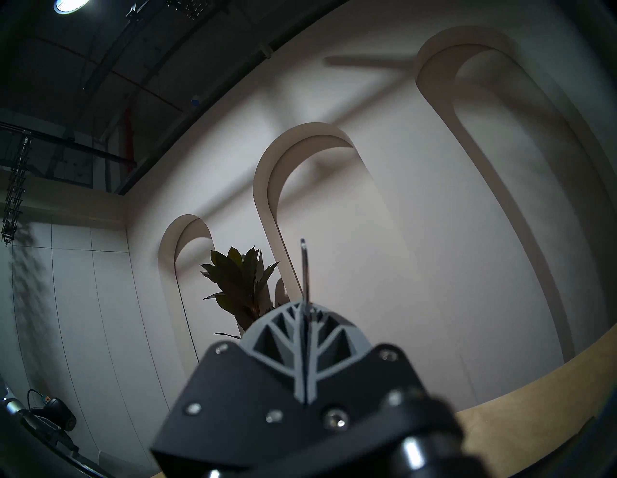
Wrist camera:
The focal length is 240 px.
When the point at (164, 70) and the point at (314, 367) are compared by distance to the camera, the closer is the point at (314, 367).
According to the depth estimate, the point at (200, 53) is 2.81 m from the camera.
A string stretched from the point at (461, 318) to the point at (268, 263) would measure 1.17 m.
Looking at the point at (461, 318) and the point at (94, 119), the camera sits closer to the point at (461, 318).
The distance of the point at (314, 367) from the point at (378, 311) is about 1.51 m.
